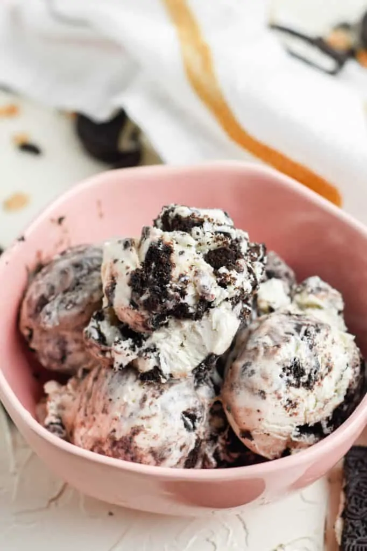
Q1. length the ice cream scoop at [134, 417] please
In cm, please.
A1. 5.2

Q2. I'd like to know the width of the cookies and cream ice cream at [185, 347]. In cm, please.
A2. 10.9

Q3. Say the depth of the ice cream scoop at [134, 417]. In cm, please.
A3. 33.1

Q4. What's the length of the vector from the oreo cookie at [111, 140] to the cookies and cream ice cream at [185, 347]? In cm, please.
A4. 20.0

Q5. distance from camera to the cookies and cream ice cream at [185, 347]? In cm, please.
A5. 32.9

